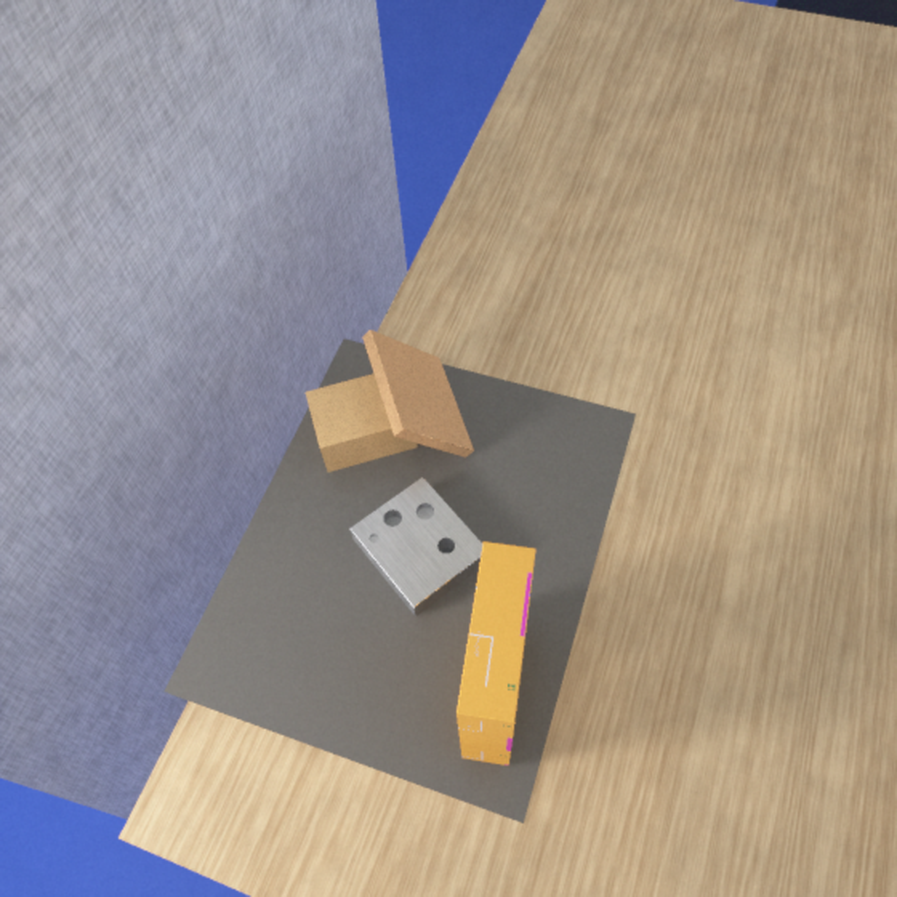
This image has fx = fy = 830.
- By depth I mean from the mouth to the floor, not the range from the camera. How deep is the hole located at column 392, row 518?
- approximately 0.6 inches
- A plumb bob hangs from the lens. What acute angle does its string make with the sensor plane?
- approximately 59 degrees
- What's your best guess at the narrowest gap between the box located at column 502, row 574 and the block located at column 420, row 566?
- approximately 1.6 inches
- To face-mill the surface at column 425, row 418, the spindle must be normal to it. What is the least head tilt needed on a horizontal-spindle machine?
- approximately 42 degrees
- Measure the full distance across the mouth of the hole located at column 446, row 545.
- approximately 0.7 inches
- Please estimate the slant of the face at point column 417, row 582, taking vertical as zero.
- approximately 90 degrees
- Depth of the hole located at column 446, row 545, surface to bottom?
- approximately 1.0 inches
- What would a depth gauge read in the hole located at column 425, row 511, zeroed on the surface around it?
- approximately 0.4 inches
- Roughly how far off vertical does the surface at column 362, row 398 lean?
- approximately 90 degrees
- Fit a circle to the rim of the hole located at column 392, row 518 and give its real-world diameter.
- approximately 0.8 inches
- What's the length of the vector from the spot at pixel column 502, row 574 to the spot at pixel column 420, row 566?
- approximately 7.1 inches
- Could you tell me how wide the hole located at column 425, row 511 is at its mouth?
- approximately 0.7 inches
